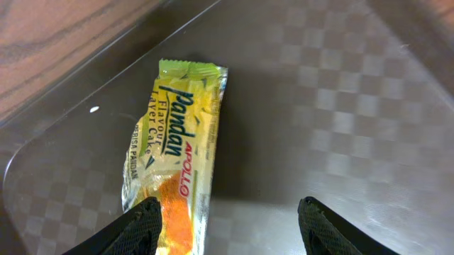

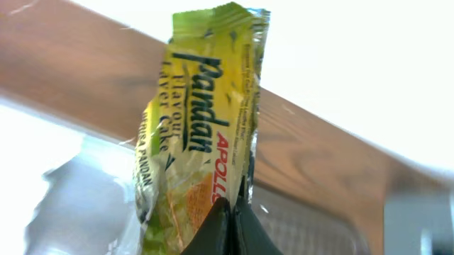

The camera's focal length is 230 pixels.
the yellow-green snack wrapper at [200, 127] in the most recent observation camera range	0.101 m
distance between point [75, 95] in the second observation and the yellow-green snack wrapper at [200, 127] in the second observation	0.258 m
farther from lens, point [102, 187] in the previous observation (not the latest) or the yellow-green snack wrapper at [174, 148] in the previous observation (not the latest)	Point [102, 187] in the previous observation (not the latest)
